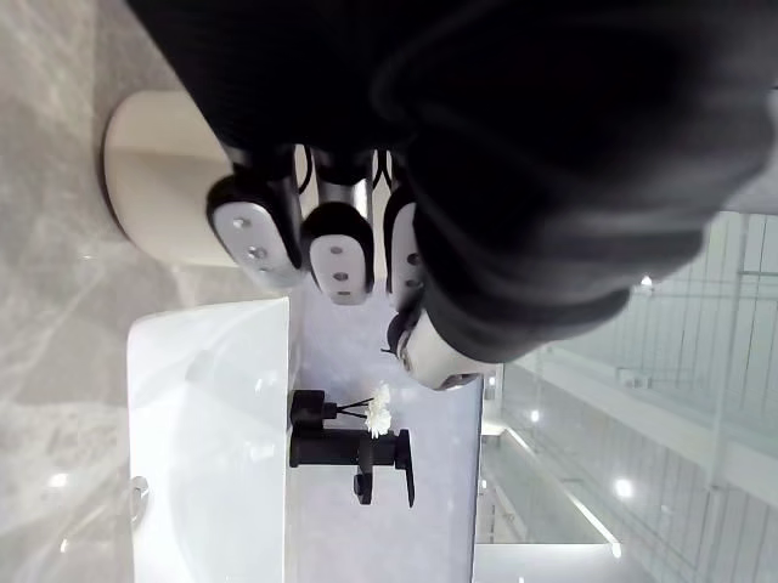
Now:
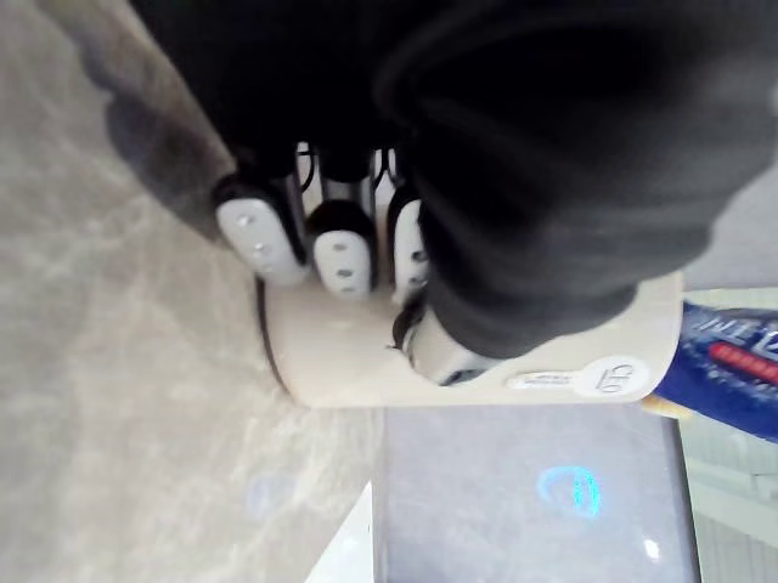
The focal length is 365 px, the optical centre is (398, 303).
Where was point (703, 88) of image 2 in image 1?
on the gripper
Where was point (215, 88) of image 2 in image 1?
on the gripper
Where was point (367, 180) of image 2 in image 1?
on the gripper
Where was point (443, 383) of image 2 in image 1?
on the gripper
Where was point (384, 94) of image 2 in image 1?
on the gripper
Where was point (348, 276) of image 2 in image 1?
moved
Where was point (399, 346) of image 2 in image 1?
on the gripper
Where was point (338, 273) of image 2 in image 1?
moved
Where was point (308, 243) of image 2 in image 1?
on the gripper
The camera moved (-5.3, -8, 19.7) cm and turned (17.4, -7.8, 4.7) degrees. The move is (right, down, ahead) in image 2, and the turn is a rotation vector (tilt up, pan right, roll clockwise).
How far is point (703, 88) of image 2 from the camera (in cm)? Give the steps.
Match in image 1: it moves with the camera, so can't triangulate
Depth ≈ 4.0 cm
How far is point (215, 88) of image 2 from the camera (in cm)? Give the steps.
Match in image 1: it moves with the camera, so can't triangulate
Depth ≈ 6.7 cm
